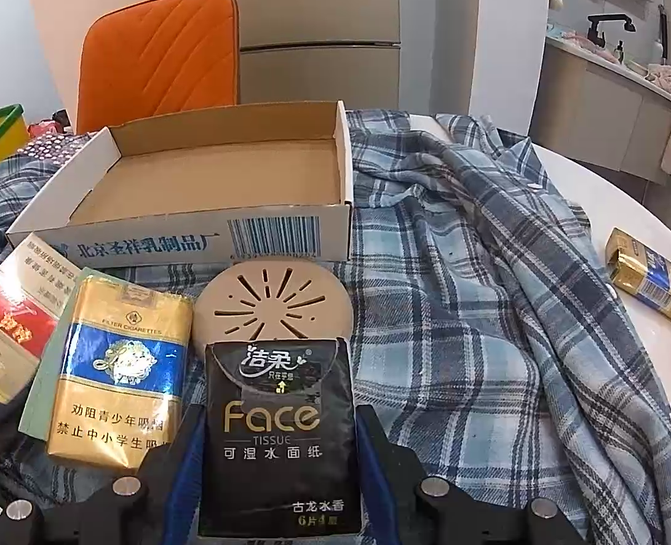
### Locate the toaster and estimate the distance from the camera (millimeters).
Not in frame

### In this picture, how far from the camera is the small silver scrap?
Not in frame

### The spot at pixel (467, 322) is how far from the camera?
187 millimetres

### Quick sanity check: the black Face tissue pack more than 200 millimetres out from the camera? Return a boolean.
False

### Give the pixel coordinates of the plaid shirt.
(495, 332)

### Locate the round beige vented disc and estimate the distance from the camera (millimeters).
(273, 302), 184 millimetres

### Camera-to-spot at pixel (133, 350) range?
137 millimetres

